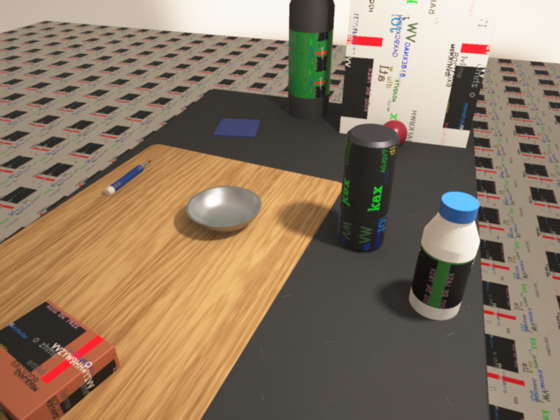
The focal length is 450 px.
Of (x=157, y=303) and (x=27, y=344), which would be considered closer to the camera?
(x=27, y=344)

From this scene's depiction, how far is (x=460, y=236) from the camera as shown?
1.240 feet

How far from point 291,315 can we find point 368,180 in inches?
6.02

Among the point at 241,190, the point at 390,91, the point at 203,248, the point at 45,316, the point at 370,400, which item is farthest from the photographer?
the point at 390,91

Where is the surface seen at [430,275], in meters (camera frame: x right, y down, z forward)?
(0.133, 0.058, 0.404)

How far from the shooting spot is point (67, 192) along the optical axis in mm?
2316

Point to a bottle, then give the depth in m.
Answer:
(446,257), 0.386 m

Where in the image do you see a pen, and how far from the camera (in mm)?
(125, 178), 626 mm

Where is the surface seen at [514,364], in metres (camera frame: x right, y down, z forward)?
(0.749, 0.492, 1.451)

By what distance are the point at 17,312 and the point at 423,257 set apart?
15.08 inches

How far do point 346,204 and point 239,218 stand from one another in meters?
0.142

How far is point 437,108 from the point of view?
706mm

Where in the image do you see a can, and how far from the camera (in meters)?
(367, 185), 0.458 meters

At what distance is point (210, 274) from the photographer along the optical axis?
478 mm

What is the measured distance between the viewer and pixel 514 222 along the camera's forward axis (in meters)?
2.102

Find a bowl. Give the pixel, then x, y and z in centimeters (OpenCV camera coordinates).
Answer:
(223, 208), at (-7.1, -0.1, 57.3)

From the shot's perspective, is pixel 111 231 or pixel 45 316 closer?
pixel 45 316

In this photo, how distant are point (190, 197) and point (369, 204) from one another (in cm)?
25.2

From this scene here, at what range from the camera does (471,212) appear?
0.369 m

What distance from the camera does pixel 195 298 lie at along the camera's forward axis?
1.471ft

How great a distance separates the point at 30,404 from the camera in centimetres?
32.3
